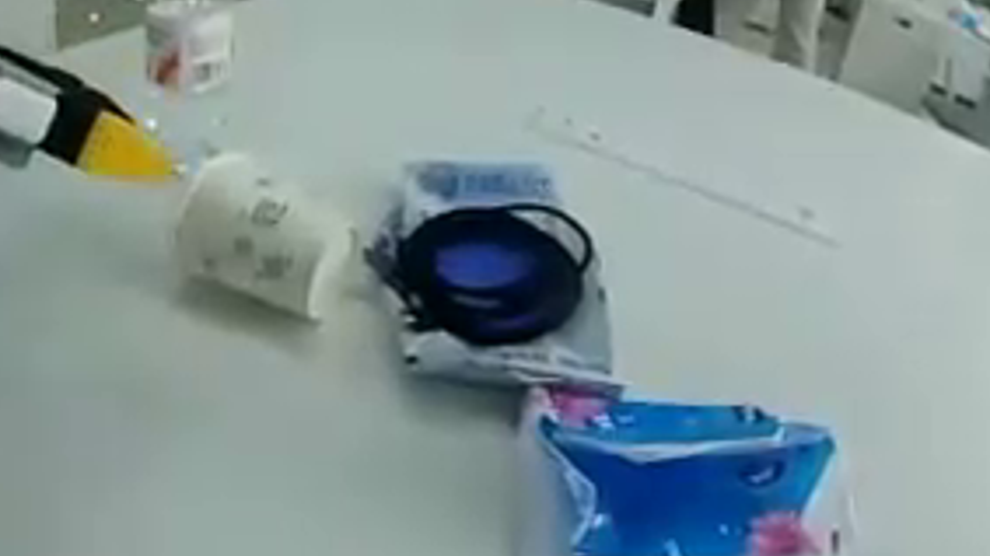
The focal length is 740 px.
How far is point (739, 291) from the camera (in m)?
0.470
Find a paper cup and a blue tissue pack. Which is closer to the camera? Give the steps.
Paper cup: pixel (264, 236), depth ≈ 33.7 cm
Blue tissue pack: pixel (652, 498), depth ≈ 27.1 cm
Depths: 27.1 < 33.7
Answer: blue tissue pack
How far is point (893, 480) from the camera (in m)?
0.339
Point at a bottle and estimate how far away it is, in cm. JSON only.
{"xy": [194, 15], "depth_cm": 40.9}
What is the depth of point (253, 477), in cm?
27.7
